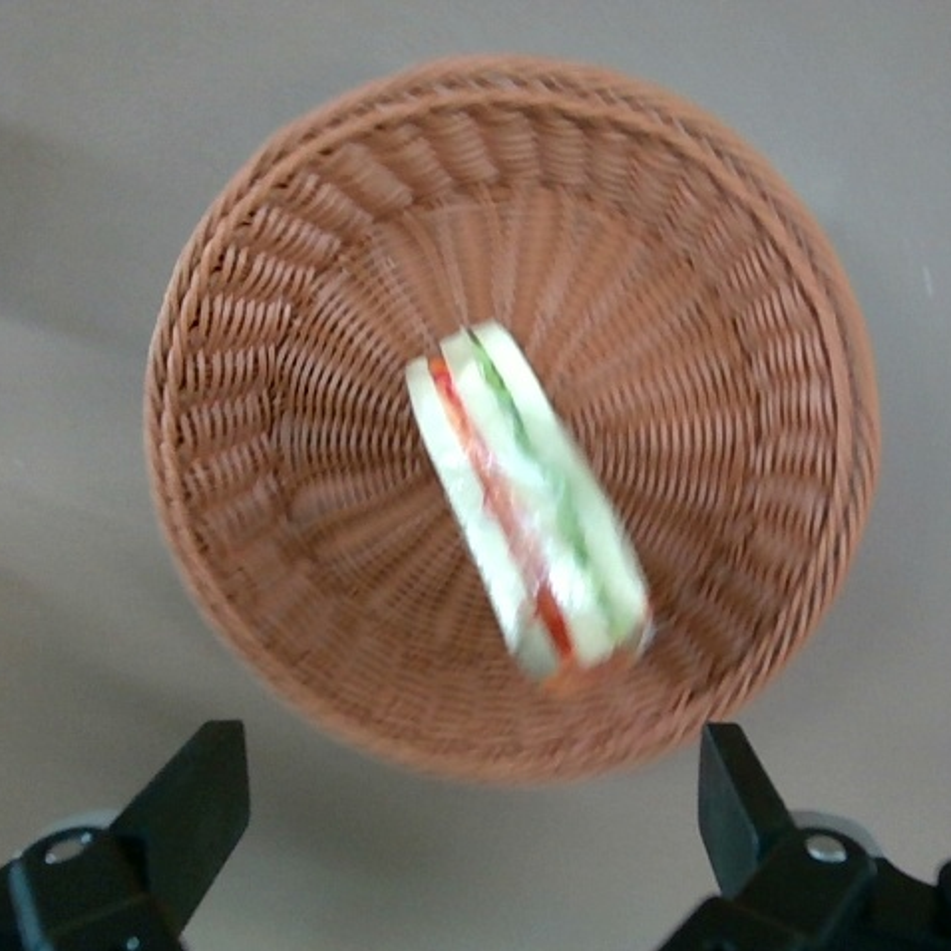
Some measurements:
How far left or right of the fingertips is the basket at pixel (556, 199)?
right by 2.1 cm
Would the basket at pixel (556, 199) remain out ahead of the end effector after it moves 30 cm forward? Reply YES or NO.
NO
The basket at pixel (556, 199): how far above or below the gripper axis, as the wrist camera sees it?
up by 14.5 cm
